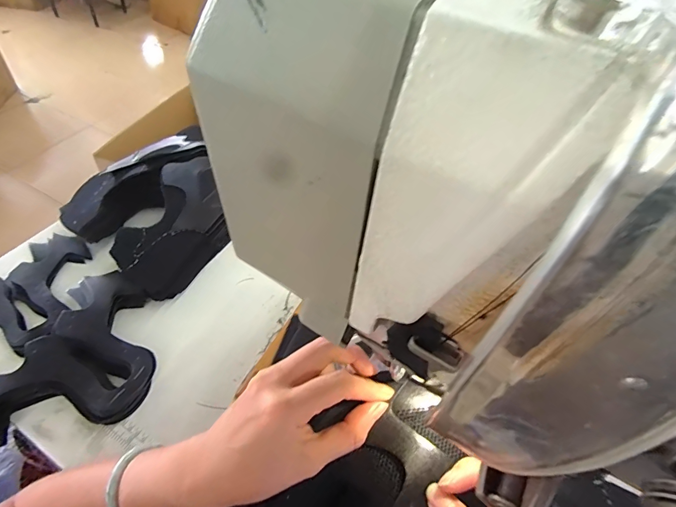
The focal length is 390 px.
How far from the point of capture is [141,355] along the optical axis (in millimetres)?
424

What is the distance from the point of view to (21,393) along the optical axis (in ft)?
1.246

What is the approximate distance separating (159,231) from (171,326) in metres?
0.128

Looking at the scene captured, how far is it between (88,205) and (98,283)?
0.416 ft

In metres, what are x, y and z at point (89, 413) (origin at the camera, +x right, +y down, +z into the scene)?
(-0.260, 0.166, 0.378)

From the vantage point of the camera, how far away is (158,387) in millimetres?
439

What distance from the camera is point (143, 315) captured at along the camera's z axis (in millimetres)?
500

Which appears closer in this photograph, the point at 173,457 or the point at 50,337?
the point at 173,457

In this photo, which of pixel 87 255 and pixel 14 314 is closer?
pixel 14 314

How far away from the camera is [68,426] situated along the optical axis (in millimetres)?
396

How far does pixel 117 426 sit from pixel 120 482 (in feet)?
0.529

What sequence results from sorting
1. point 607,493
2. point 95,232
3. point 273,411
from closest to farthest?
point 273,411 < point 607,493 < point 95,232

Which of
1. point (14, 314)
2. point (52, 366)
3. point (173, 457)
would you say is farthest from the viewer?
point (14, 314)

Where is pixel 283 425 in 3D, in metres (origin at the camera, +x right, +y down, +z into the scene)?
(-0.032, 0.097, 0.217)

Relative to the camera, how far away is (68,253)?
0.538m

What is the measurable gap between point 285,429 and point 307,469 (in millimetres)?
33

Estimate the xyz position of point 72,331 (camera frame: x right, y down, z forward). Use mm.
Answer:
(-315, 92, 429)

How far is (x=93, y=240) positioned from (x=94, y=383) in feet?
0.758

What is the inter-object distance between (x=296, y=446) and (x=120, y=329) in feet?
1.194

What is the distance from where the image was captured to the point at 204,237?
515mm

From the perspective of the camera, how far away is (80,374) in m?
0.395

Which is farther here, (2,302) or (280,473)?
(2,302)

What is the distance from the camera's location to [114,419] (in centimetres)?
40.2
